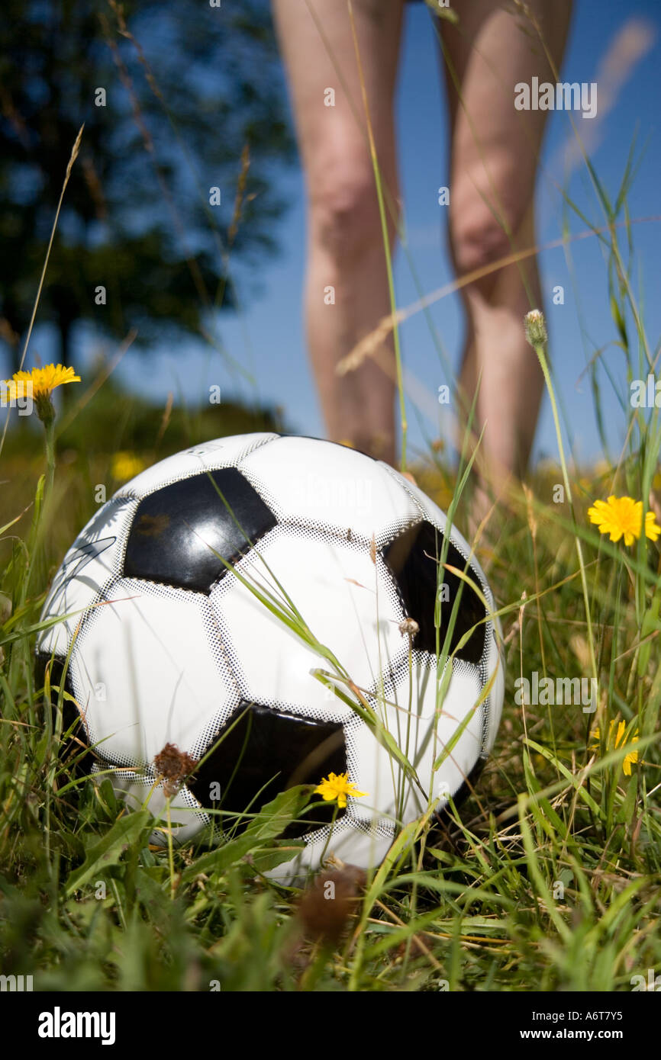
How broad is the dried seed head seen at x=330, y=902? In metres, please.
0.016
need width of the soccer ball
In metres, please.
0.221
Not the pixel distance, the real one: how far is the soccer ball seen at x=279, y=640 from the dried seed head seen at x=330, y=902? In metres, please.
0.155
